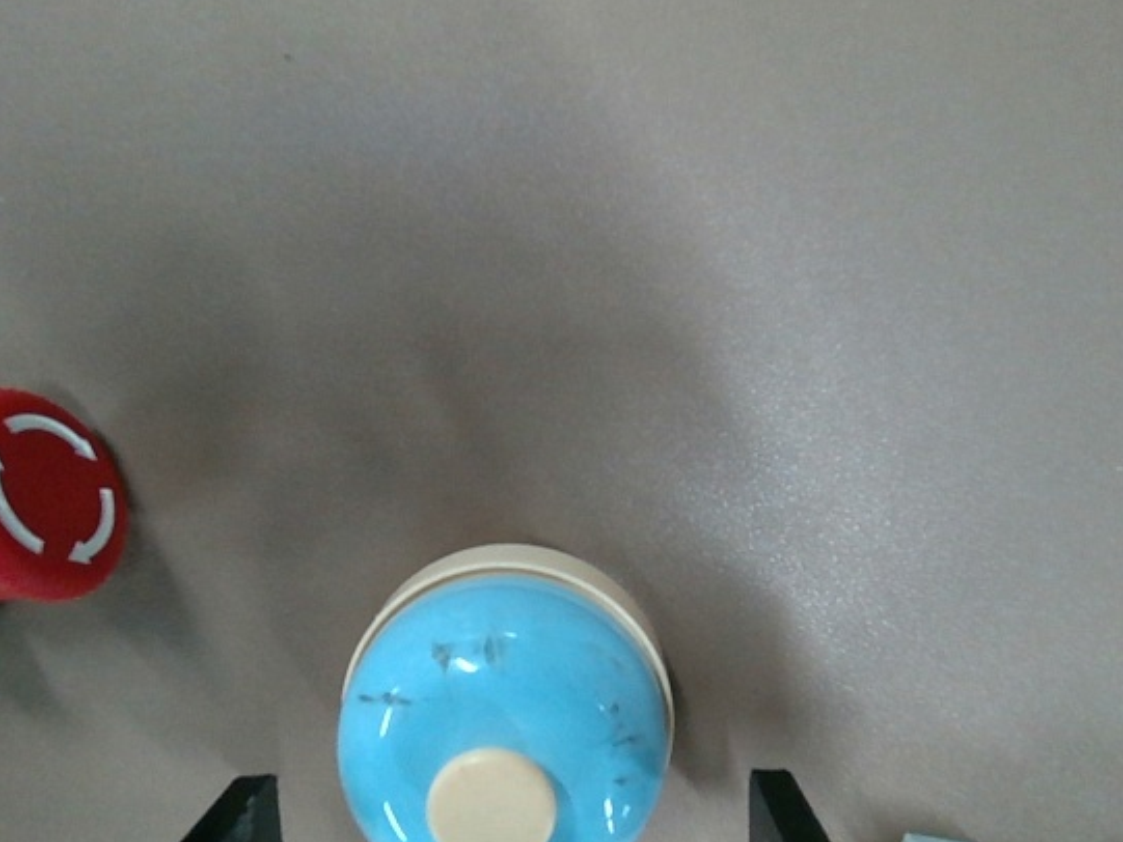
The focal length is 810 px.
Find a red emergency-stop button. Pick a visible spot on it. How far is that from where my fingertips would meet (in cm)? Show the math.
Where the fingertips would meet: pixel (514, 787), depth ≈ 16.4 cm
Red emergency-stop button: pixel (11, 492), depth ≈ 12.9 cm
Forward = object depth − fingertip depth = 12.9 − 16.4 = -3.5 cm
Right of the fingertips ≈ -7.9 cm
Down from the fingertips ≈ -6.0 cm
Distance = √(forward² + right² + down²) = √((-3.5)² + (-7.9)² + (-6.0)²) = 10.5 cm
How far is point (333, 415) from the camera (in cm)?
15.0
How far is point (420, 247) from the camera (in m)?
0.14
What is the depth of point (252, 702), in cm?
15.9
